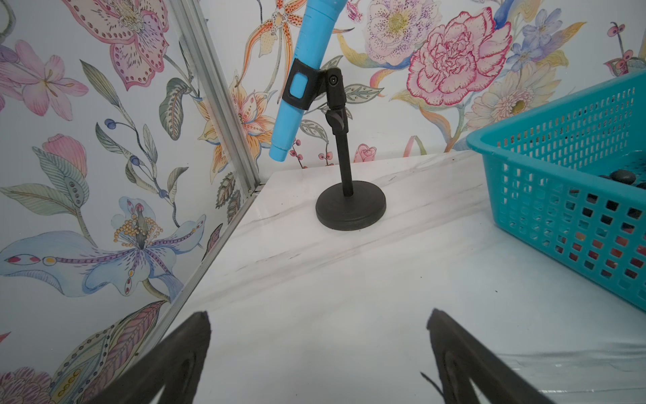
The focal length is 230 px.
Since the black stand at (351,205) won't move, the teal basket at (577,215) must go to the left in the image to meet it.
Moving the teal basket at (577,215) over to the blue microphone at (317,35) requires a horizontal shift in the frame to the left.
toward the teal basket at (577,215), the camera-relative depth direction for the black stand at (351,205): closer
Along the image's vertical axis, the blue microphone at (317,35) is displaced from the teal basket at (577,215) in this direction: up.
